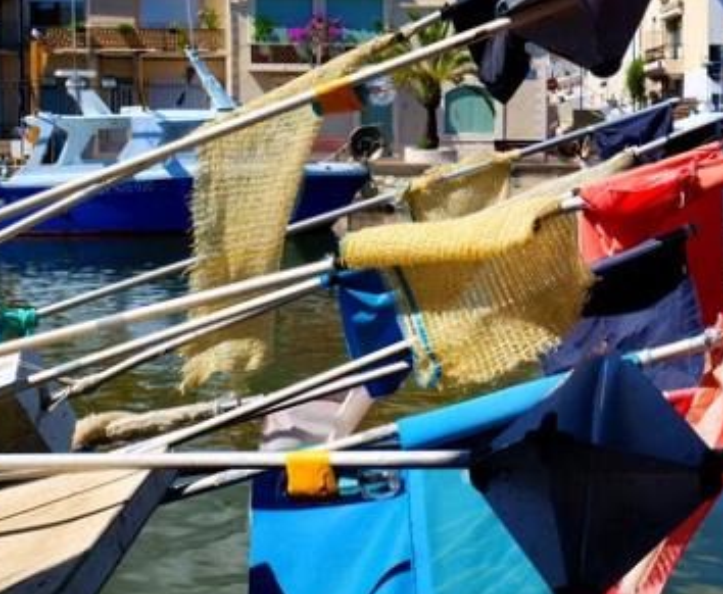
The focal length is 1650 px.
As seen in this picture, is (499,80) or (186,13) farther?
(186,13)

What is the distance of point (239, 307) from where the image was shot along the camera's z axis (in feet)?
14.4

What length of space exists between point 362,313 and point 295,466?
0.73 m

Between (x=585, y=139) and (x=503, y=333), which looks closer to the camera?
(x=503, y=333)

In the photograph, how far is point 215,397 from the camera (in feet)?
22.7

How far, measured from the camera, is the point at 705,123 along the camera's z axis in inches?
213

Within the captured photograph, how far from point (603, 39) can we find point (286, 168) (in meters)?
0.96

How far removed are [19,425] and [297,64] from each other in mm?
7475

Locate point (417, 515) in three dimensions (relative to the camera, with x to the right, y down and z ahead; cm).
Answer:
(13, 50, 378)

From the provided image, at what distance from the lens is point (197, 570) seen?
5340 millimetres

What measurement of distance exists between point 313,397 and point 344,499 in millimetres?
298

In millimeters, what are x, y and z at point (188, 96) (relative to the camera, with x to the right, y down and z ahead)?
(-2071, -2403, 19829)

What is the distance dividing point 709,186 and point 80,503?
5.84ft

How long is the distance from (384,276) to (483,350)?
0.29 meters

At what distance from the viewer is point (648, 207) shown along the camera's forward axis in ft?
13.7

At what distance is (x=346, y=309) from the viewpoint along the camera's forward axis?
4.12m

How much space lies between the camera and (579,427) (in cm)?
309

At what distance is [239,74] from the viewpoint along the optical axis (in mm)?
14755

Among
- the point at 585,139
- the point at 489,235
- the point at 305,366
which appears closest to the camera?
the point at 489,235

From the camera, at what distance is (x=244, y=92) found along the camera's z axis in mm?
15025

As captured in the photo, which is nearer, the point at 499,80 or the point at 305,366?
the point at 499,80

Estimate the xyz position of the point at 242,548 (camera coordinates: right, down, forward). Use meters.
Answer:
(-0.39, 0.83, 5.51)

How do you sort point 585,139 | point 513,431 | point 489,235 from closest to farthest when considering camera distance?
point 513,431, point 489,235, point 585,139
